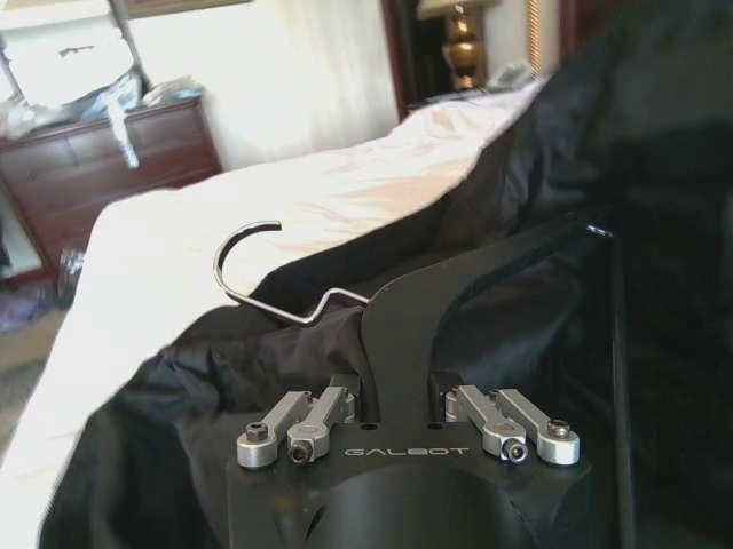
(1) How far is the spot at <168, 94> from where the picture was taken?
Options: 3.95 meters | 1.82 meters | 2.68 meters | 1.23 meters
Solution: 2.68 meters
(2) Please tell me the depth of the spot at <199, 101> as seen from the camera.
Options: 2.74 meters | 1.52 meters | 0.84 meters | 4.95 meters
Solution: 2.74 meters
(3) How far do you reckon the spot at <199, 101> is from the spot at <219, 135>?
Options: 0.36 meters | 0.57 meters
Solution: 0.57 meters
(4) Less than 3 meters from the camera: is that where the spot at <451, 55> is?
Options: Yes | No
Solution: Yes
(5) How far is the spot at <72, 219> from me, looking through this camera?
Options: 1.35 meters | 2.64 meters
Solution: 2.64 meters
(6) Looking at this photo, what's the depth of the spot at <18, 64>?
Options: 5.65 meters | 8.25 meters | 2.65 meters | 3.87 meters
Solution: 2.65 meters
